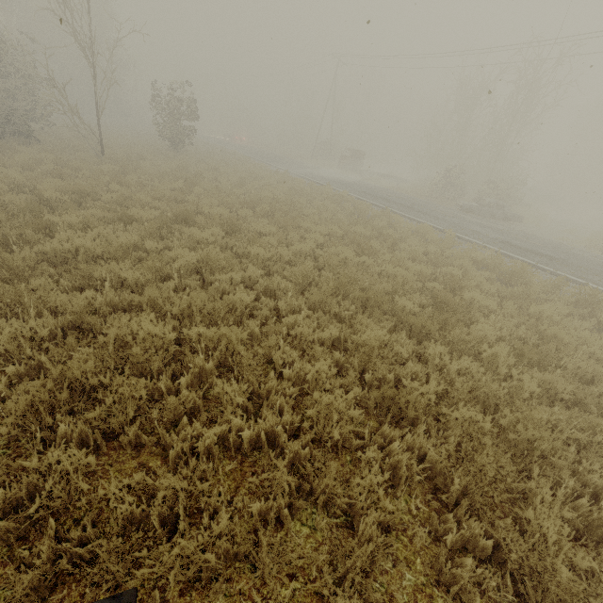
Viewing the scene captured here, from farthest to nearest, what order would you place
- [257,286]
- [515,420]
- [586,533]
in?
[257,286] > [515,420] > [586,533]

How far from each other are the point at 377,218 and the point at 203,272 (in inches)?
392

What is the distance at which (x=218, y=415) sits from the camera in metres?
3.65

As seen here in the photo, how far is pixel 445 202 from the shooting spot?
81.1 feet

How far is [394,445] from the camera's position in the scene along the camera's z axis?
137 inches

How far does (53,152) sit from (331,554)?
19622mm

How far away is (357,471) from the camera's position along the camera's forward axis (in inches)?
131

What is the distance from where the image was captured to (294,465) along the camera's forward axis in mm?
3445

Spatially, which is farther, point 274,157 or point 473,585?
point 274,157

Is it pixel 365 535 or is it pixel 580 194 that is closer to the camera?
pixel 365 535

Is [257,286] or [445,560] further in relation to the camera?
[257,286]

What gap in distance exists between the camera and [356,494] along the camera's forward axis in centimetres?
301

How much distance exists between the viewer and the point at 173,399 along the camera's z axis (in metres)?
3.48

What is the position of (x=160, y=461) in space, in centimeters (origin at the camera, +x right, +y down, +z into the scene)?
(-152, 172, 325)

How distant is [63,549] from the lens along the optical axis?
2346 mm

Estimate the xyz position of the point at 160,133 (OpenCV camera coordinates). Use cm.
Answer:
(-1044, -1246, 2234)

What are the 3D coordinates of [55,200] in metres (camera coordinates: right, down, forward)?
(-7.41, -3.04, 9.06)

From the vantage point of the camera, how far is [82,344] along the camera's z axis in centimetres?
411

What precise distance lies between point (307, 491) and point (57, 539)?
224cm

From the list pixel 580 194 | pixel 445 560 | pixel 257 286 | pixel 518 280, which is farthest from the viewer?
pixel 580 194

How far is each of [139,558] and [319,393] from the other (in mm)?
2518
